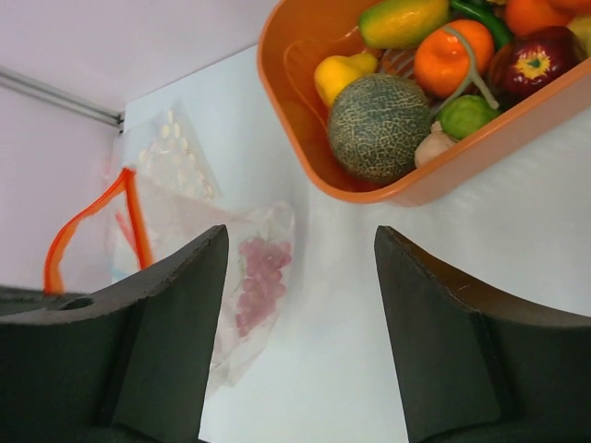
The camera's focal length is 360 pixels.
Judging by eye, the surface at 348,256 is 0.489 metres from the camera.
Measured point to point, the surface at 379,318 and the surface at 462,22 are 0.352 metres apart.
Comparing the surface at 379,318 with the surface at 574,65, the nearer to the camera is the surface at 574,65.
